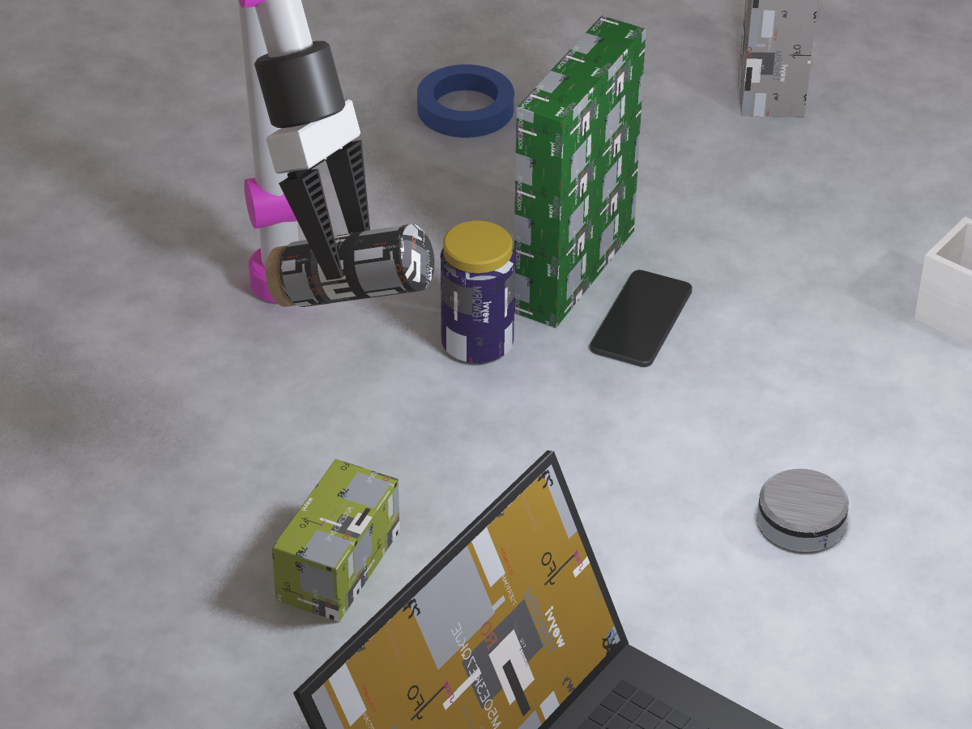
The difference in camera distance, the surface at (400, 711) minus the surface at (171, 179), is -0.74 m.
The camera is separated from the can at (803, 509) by 2.23 m.
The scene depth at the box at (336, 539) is 2.15 m.
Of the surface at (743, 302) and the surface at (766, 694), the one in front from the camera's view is the surface at (766, 694).
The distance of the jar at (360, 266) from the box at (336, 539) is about 0.26 m.
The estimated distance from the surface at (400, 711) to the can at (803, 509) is 0.50 m.
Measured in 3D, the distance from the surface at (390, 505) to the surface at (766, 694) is 0.39 m.
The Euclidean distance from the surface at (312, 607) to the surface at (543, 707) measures 0.25 m.
